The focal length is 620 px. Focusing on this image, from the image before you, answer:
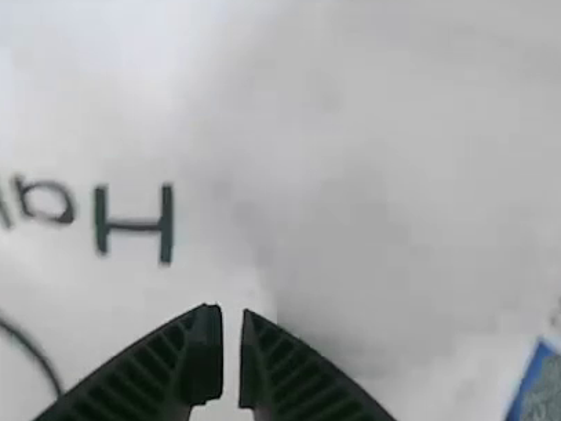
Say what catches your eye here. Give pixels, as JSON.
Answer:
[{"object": "folded white shirt", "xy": [297, 73]}]

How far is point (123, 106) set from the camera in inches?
6.36

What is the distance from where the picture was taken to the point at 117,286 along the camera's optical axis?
0.177m

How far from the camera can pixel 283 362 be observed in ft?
0.371

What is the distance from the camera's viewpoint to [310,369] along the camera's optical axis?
11.0 cm

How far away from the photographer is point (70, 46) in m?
0.158

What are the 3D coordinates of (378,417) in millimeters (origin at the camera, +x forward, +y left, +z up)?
(98, -15, -33)

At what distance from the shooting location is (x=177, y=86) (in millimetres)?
160

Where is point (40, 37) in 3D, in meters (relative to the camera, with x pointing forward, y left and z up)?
(0.158, 0.061, 0.044)

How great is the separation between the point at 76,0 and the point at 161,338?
0.090 metres

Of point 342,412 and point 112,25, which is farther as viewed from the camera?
point 112,25

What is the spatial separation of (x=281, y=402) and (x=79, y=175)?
94mm

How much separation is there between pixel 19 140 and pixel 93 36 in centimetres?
3.4

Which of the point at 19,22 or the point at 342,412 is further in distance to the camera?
the point at 19,22

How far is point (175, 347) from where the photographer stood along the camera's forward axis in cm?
11.6

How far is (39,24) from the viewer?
0.157 m

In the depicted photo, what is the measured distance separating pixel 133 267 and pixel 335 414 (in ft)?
0.306
